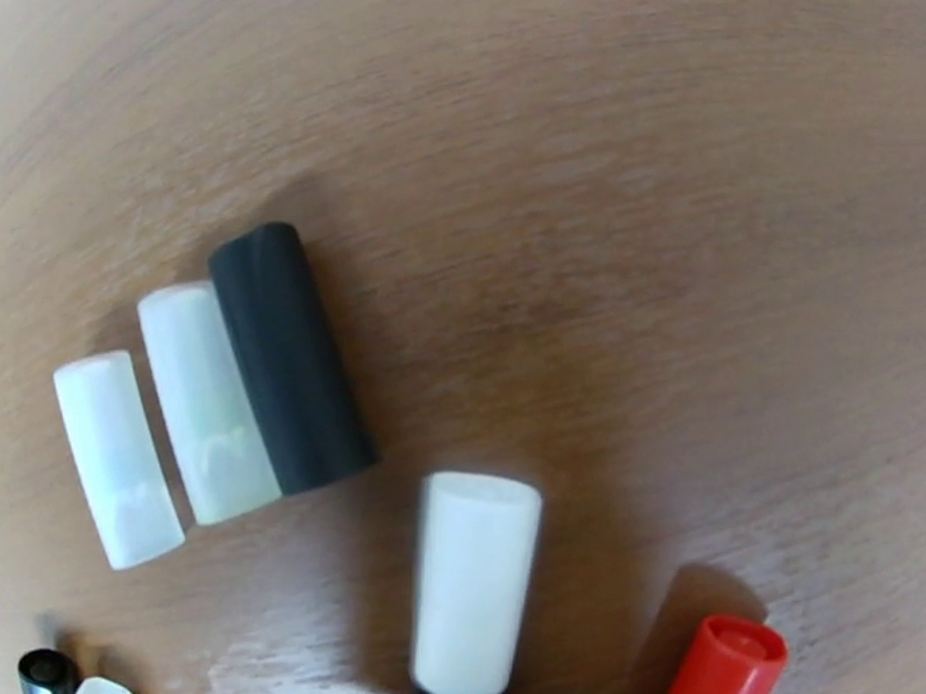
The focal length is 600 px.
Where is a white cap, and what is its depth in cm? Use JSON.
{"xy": [479, 529], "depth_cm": 7.9}
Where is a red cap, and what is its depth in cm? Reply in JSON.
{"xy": [735, 659], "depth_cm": 7.6}
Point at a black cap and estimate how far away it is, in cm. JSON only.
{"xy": [319, 443], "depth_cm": 8.2}
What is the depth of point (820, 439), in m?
0.083
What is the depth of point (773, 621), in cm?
8.8
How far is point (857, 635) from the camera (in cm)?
8.7
